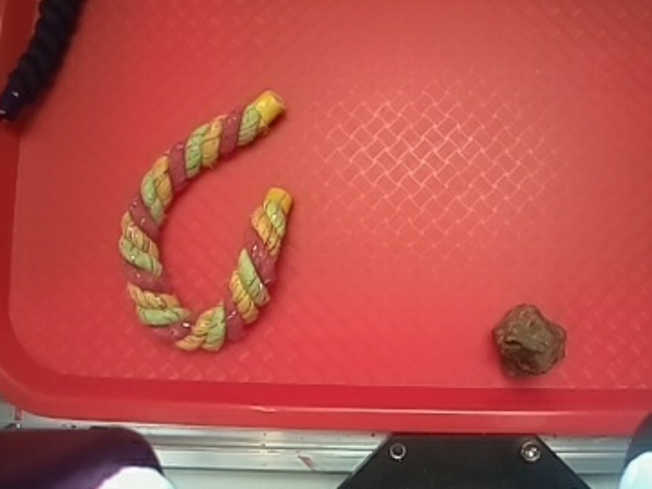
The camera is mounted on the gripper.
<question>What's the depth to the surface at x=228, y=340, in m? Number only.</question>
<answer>0.295</answer>
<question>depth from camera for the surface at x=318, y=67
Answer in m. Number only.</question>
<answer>0.305</answer>
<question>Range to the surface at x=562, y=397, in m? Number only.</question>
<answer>0.270</answer>
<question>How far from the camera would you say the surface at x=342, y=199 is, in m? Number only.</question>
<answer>0.297</answer>
